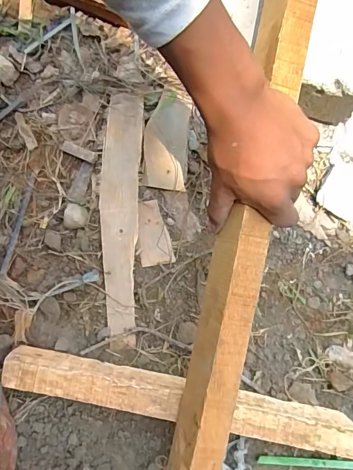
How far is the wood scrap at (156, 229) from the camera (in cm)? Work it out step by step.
Edge pixels: (143, 201), (158, 265)
Physical size: about 8.5 cm
Size in pixels = sqrt((158 - 143)^2 + (265 - 201)^2) = 66 px
Focal length: about 380 px
Distance from the camera = focal length * physical size / size in pixels = 380 * 8.5 / 66 = 48.9 cm
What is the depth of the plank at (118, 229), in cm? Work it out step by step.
Edge pixels: (123, 93), (114, 335)
Physical size: about 31.2 cm
Size in pixels = sqrt((123 - 114)^2 + (335 - 93)^2) = 242 px
Distance from the camera = focal length * physical size / size in pixels = 380 * 31.2 / 242 = 49.0 cm
